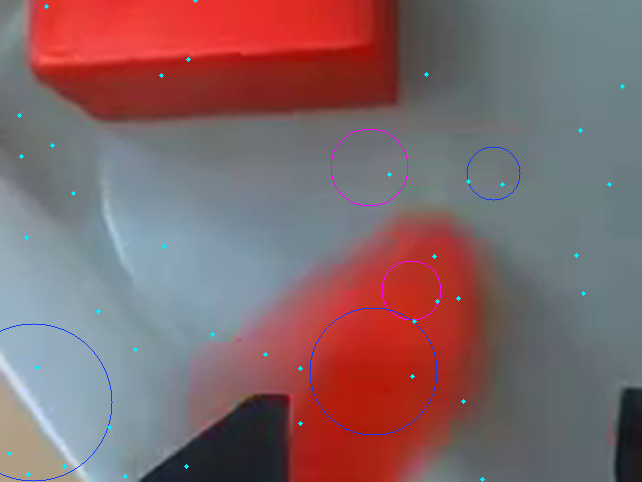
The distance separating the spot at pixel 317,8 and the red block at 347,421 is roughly 67 mm.
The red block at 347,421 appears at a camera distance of 166 mm.
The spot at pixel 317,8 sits 174 mm from the camera.
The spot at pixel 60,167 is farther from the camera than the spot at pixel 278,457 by 123 mm.
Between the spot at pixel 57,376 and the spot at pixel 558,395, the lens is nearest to the spot at pixel 57,376.
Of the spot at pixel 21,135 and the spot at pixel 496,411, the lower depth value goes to the spot at pixel 496,411.
